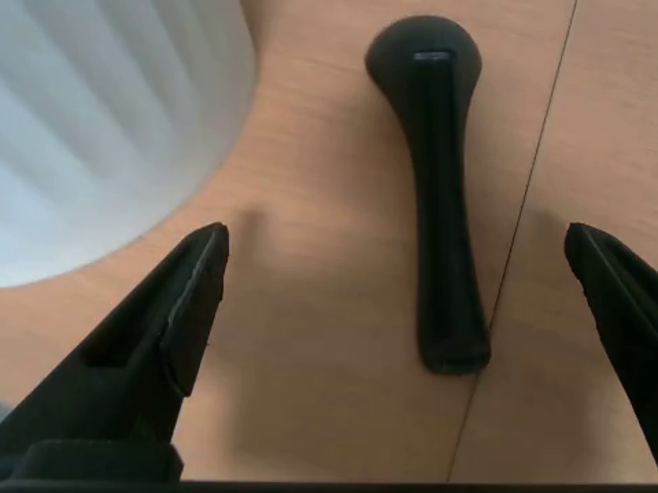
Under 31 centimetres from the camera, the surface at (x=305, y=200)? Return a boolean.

true

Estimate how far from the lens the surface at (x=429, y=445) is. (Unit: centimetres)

about 14.6 centimetres

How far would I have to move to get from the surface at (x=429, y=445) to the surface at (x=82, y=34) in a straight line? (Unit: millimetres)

about 166 millimetres

